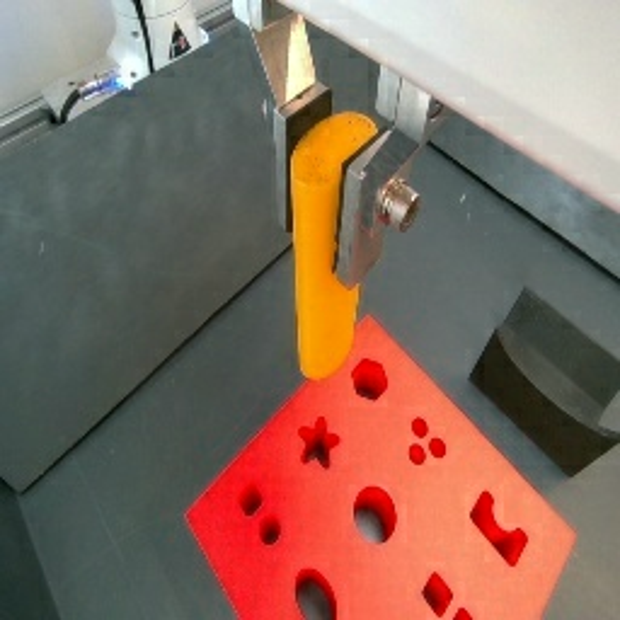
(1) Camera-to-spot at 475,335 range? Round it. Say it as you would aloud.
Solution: Forty-five centimetres.
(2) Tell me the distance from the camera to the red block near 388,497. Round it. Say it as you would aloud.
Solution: Thirty-two centimetres.
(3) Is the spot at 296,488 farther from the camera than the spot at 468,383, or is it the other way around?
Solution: The spot at 468,383.
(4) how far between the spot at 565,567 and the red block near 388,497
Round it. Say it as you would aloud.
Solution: Seventeen centimetres.
